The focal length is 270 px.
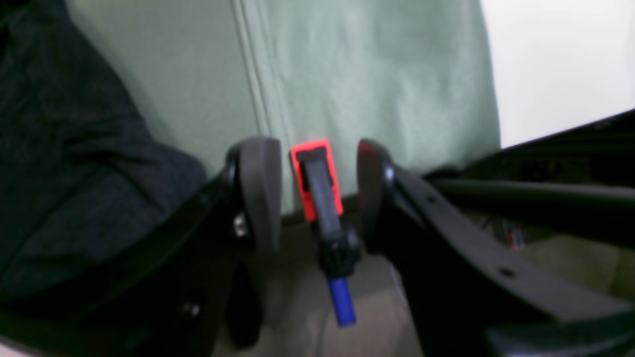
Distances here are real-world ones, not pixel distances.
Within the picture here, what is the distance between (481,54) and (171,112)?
9.05 inches

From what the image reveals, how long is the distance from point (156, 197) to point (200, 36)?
11.4 cm

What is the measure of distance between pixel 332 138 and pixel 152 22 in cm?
14.7

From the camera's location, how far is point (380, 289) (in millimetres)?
982

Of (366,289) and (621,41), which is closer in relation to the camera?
(621,41)

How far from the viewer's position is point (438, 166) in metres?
0.20

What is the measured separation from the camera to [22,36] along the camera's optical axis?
0.17m

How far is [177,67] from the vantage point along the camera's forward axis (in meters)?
0.19

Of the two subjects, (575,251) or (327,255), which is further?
(575,251)

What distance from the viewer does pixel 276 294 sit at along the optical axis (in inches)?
37.94

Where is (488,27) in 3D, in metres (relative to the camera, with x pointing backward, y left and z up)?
(-0.203, -0.129, 0.114)

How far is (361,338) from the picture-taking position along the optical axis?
0.99 metres

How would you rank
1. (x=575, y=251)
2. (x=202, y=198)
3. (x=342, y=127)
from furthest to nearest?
(x=575, y=251) > (x=342, y=127) > (x=202, y=198)

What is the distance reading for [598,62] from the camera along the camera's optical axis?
214 millimetres

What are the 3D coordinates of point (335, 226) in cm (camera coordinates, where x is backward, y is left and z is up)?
(-16.4, -1.1, -2.9)

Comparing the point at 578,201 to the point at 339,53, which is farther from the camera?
the point at 339,53

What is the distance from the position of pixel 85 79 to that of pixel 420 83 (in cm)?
22.5

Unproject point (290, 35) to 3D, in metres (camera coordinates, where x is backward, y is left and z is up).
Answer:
(-0.192, 0.019, 0.101)

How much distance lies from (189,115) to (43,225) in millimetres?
122

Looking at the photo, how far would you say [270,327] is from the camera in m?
0.97

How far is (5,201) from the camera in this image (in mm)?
183

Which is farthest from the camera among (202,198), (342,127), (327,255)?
(342,127)

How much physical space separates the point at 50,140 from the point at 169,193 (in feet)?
0.30
